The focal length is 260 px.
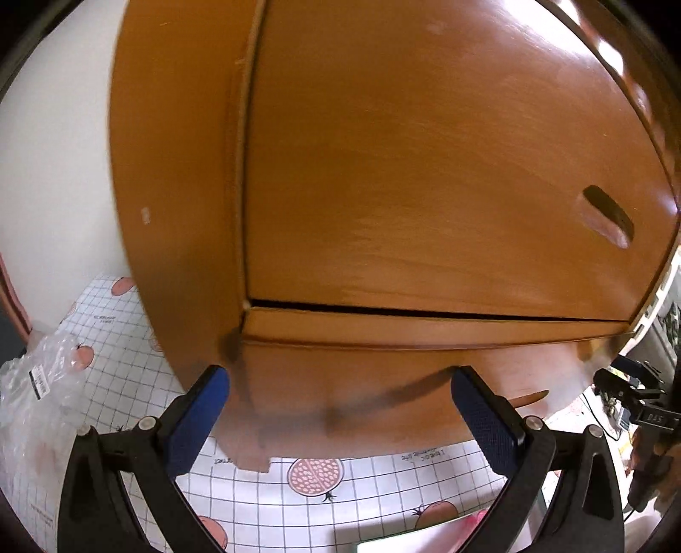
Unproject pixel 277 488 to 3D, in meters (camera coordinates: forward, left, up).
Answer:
(0.250, 0.076, -0.241)

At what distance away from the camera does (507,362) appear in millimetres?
115

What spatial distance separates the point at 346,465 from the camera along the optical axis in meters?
0.288

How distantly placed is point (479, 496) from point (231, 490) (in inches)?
13.40

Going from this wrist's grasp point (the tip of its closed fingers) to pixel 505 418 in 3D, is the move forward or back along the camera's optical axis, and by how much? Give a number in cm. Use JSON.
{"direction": "back", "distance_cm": 6.3}

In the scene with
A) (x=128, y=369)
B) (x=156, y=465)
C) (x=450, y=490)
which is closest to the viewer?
(x=156, y=465)

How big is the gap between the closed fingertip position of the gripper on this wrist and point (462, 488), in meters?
0.328

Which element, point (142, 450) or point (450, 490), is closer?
point (142, 450)

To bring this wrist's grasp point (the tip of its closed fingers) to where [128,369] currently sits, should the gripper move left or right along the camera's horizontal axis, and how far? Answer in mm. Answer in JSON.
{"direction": "left", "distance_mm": 351}

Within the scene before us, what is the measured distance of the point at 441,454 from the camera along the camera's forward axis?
1.018 ft

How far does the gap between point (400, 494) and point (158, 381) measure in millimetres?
389

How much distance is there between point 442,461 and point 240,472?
280mm

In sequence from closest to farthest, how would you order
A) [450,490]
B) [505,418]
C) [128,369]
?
[505,418] → [450,490] → [128,369]

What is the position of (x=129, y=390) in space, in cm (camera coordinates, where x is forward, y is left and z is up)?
(29.2, 33.1, -15.4)

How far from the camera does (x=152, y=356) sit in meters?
0.352

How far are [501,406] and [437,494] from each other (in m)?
0.305

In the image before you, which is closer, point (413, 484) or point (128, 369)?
point (413, 484)

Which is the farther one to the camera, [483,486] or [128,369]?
[128,369]

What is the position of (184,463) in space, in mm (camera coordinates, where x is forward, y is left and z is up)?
(62, 52, -57)

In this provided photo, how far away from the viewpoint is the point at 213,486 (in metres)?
0.230

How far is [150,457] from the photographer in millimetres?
48

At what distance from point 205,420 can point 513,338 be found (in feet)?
0.465

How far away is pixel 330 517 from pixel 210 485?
6.01 inches

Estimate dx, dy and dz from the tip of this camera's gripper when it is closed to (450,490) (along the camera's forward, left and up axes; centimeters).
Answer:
(13.1, -15.4, -24.0)

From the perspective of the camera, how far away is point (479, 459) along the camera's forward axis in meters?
0.303

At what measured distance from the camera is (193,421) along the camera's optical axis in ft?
0.245

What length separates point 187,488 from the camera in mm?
216
